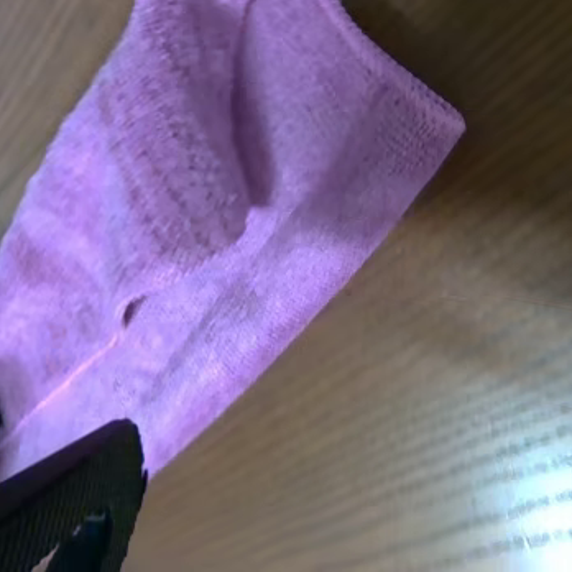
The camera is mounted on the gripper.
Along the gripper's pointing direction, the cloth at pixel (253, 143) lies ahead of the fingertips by 8.5 cm.
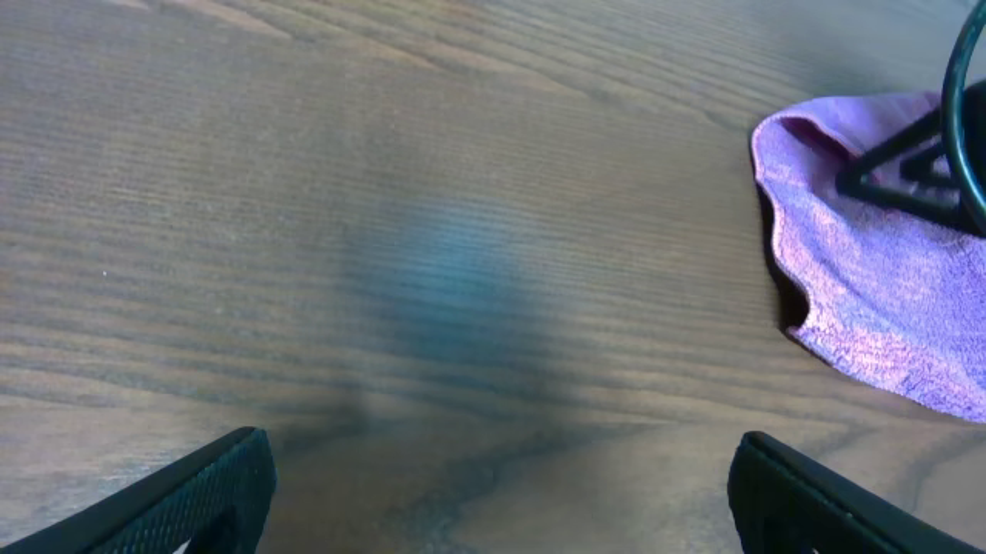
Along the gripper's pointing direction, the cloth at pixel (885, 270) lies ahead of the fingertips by 18.7 cm.
